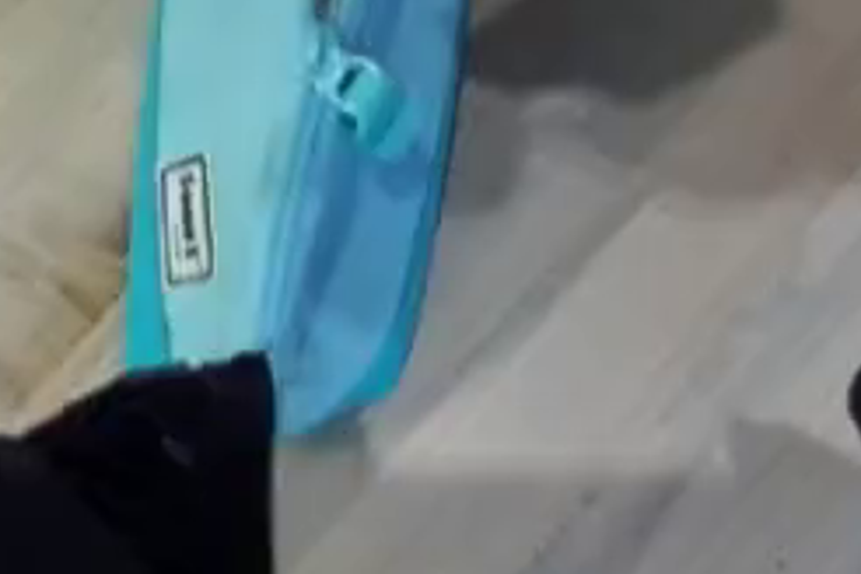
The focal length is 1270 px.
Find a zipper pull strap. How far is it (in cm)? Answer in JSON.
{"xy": [362, 89], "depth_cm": 27.2}
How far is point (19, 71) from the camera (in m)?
0.397
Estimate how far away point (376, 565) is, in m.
0.348
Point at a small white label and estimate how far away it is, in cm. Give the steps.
Location: (190, 246)
Opposite edges: (182, 160), (189, 282)
Apparent size = sqrt((189 - 182)^2 + (282 - 160)^2) = 122 px
Real size ≈ 3.2 cm
Distance = focal length * real size / apparent size = 1270 * 3.2 / 122 = 33.3 cm
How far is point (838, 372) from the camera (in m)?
0.340
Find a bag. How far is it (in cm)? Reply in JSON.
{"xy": [306, 50], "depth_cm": 27.6}
